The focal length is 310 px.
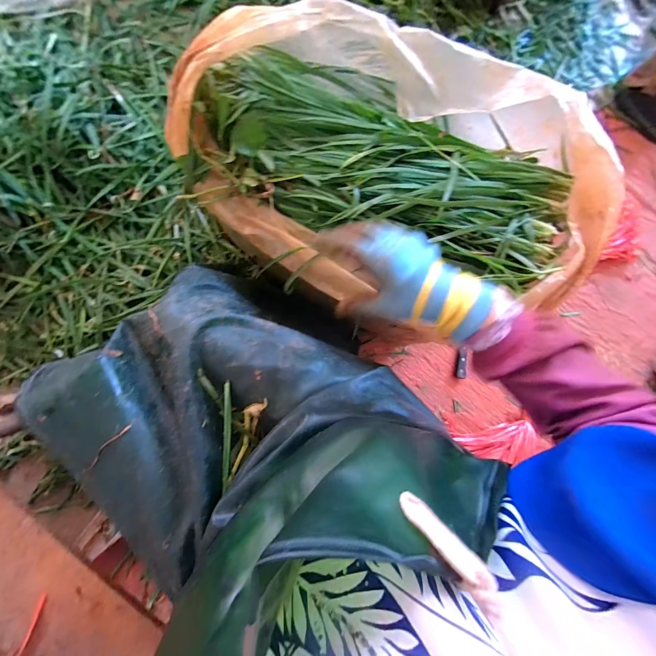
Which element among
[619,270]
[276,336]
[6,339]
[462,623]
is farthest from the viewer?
[619,270]

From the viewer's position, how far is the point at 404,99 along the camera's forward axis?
1.415ft

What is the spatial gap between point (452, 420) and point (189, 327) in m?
0.679

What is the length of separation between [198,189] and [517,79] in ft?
1.599

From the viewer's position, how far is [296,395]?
375 mm

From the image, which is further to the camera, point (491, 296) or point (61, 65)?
point (61, 65)

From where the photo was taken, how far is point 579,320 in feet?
2.865

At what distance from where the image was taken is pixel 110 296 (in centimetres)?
66.6

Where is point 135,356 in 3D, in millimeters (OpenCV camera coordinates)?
(-231, 34, 383)

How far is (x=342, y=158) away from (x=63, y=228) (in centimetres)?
60.9

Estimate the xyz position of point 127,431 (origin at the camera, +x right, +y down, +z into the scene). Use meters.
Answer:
(-0.216, 0.111, 0.345)

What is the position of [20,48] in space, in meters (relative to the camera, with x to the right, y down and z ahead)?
(-0.624, -0.568, 0.643)

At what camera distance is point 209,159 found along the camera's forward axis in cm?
46.7

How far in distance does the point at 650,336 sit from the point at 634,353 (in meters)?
0.074

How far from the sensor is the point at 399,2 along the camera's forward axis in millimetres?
757

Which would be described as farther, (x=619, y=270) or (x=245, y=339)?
(x=619, y=270)

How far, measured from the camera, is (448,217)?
0.411m

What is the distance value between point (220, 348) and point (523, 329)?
1.043ft

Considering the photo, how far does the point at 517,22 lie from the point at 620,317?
894 millimetres

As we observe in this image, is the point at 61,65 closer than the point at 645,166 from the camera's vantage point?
Yes

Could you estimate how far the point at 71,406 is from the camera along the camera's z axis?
0.342m

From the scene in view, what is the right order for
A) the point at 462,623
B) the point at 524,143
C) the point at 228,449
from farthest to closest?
the point at 524,143 → the point at 228,449 → the point at 462,623

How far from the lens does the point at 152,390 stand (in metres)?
0.379
